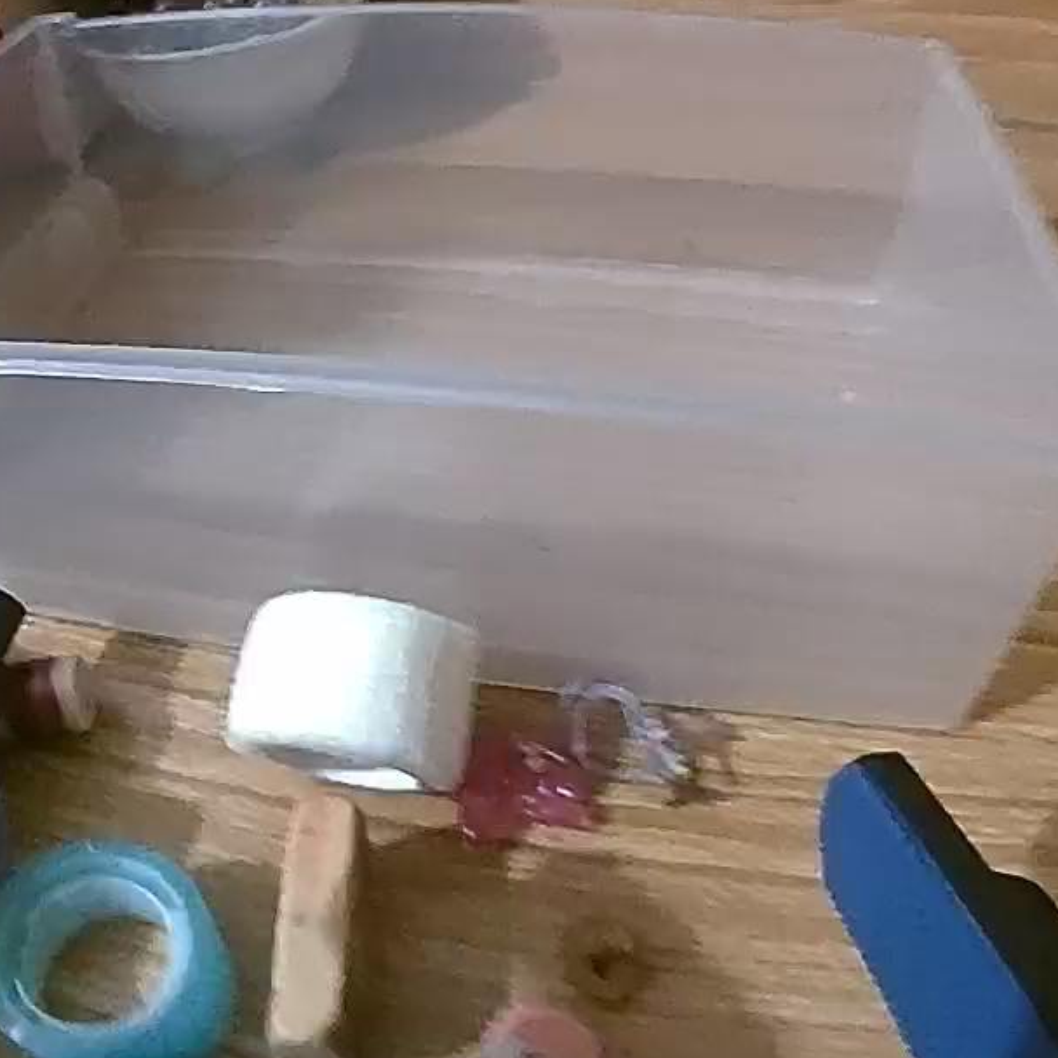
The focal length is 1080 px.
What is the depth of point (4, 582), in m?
0.216
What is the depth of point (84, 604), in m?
0.215
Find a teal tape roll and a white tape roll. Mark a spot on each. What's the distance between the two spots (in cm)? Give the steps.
Teal tape roll: at (103, 959), depth ≈ 16.3 cm
White tape roll: at (354, 689), depth ≈ 15.9 cm
Difference in the image plane ≈ 6.6 cm
Depth difference = 16.3 - 15.9 = 0.4 cm
Distance = √(difference in the image plane² + depth difference²) = √(6.6² + 0.4²) = 6.6 cm
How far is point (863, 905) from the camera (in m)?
0.097
